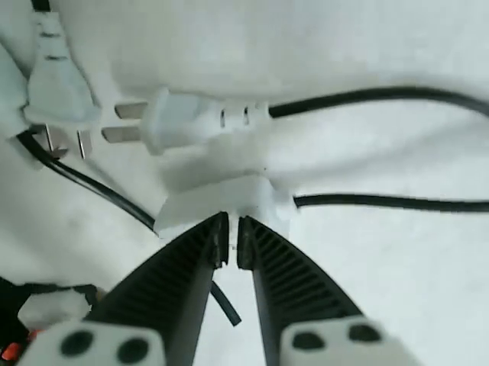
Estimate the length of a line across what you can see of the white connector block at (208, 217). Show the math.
Actual size ≈ 5.8 cm
Edges: (153, 228), (292, 201)
Apparent size = √((292 − 153)² + (228 − 201)²) = 142 px
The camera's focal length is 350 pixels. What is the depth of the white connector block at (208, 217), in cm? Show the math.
Depth = focal length × actual size ÷ apparent size = 350 × 5.8 ÷ 142 = 14.3 cm
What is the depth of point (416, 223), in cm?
13.7
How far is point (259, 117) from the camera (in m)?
0.122
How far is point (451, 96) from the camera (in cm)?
10.3
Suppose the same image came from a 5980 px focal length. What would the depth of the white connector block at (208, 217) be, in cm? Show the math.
Depth = focal length × actual size ÷ apparent size = 5980 × 5.8 ÷ 142 = 244.3 cm
